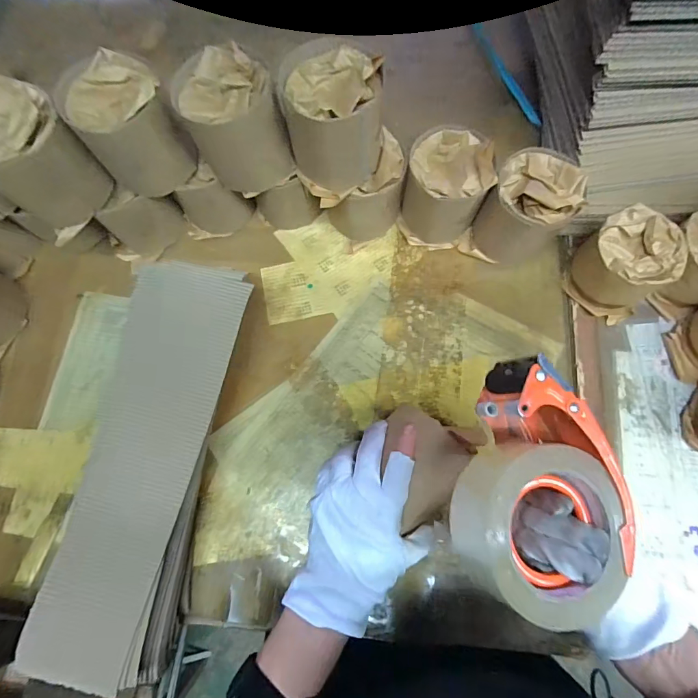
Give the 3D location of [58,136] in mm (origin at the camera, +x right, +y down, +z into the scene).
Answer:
(-276, -202, 386)

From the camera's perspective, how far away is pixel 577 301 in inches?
20.06

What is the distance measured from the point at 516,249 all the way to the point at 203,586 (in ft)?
1.79

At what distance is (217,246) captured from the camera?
540mm

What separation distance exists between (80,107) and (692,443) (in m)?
0.74

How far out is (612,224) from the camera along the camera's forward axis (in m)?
0.45

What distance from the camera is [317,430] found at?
475mm

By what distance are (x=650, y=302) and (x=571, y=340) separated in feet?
0.37

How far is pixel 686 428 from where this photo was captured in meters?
0.47

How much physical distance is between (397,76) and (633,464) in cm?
55.5

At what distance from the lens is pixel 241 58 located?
38.4cm

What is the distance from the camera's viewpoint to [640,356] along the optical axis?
0.50 meters

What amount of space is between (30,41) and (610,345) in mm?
917

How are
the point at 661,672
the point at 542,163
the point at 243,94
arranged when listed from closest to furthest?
the point at 661,672 → the point at 243,94 → the point at 542,163

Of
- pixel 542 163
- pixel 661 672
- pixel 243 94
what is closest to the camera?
pixel 661 672

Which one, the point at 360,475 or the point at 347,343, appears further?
the point at 347,343

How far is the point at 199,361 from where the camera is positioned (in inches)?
17.93

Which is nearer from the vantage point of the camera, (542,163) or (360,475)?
(360,475)

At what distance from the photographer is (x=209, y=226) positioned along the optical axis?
0.57 meters

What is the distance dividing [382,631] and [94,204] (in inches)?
21.90

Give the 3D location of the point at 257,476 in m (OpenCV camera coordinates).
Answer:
(-0.105, 0.147, 0.469)

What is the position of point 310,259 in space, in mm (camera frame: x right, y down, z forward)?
(-51, -118, 537)

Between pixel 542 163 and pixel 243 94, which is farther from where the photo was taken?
pixel 542 163
